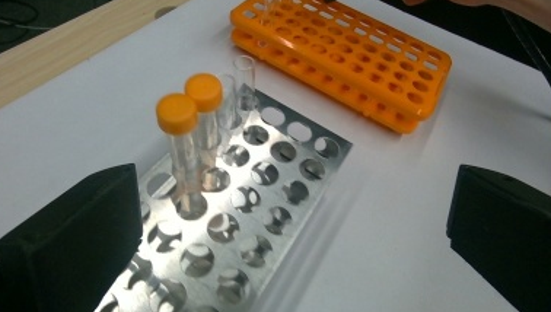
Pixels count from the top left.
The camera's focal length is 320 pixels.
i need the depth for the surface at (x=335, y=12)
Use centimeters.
around 38.8 cm

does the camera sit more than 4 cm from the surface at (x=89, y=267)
yes

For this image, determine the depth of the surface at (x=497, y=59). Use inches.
around 18.7 in

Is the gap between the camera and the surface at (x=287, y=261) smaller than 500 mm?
yes

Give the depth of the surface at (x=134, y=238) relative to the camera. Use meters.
around 0.082 m

